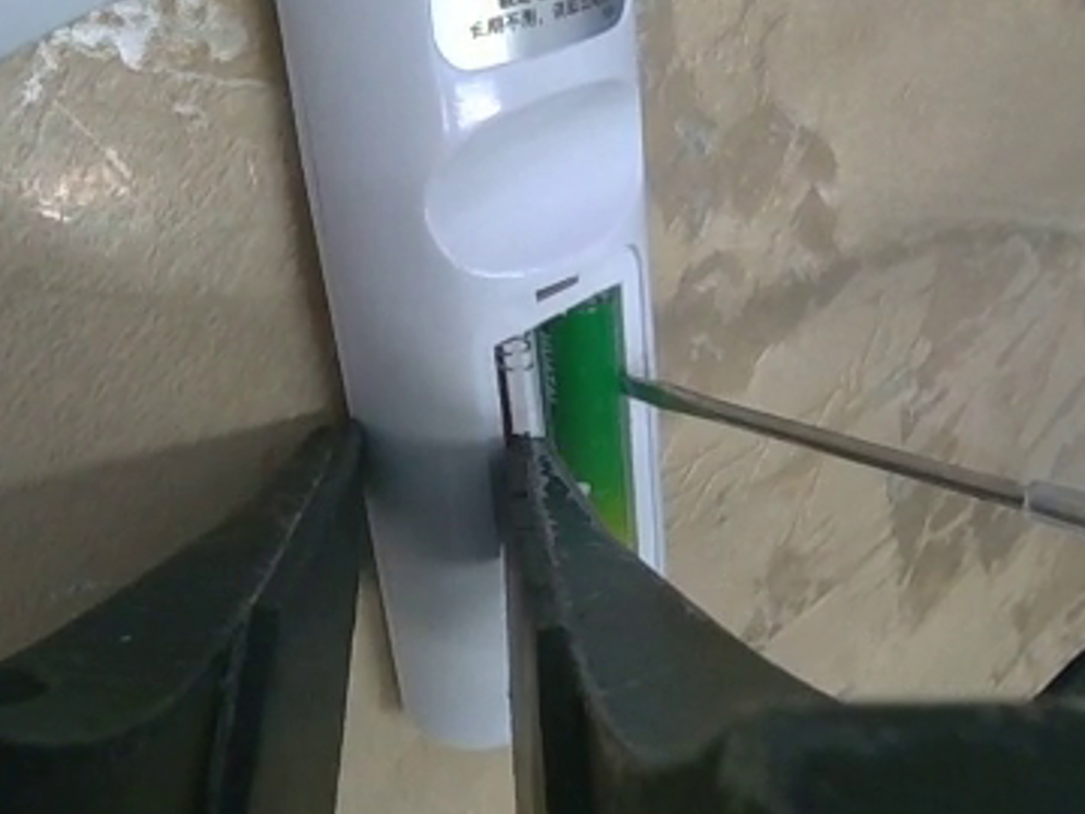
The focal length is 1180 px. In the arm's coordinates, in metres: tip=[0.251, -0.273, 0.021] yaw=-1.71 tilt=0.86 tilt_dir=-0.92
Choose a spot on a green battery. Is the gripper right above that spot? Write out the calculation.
Green battery: at (580, 345)
Where the gripper would land: (430, 459)
Offset right in the picture ≈ 0.016 m
Offset up in the picture ≈ 0.014 m
Picture right, in the arm's axes = (cos(yaw), sin(yaw)) = (cos(-1.71), sin(-1.71)) = (-0.139, -0.990)
Picture up, in the arm's axes = (-sin(yaw), cos(yaw)) = (0.990, -0.139)
Move = offset right × picture right + offset up × picture up = 0.016 × (-0.139, -0.990) + 0.014 × (0.990, -0.139) = (0.012, -0.018) m
New position = tip + move = (0.251, -0.273) + (0.012, -0.018) = (0.263, -0.291) m
Length of the move = √(0.012² + (-0.018)²) = 0.022 m
Lined up (within 0.02 m)? 0.022 ≥ 0.02, so no
